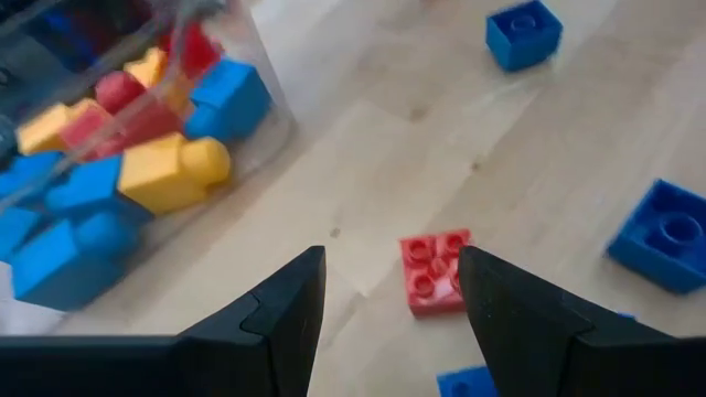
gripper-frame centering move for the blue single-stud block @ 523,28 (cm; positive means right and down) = 8.9, -8.1
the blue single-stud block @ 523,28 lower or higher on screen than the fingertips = higher
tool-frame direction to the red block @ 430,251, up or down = down
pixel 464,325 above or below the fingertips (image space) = below
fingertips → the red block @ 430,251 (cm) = 5.7
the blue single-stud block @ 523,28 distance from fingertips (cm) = 18.4
